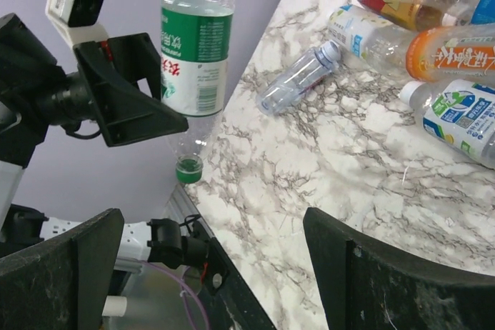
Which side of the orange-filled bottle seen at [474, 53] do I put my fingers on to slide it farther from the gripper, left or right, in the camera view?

left

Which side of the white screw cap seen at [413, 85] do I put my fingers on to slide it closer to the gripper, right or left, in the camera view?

right

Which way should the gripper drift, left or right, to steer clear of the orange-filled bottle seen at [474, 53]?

left

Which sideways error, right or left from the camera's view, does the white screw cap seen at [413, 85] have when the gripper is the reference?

right

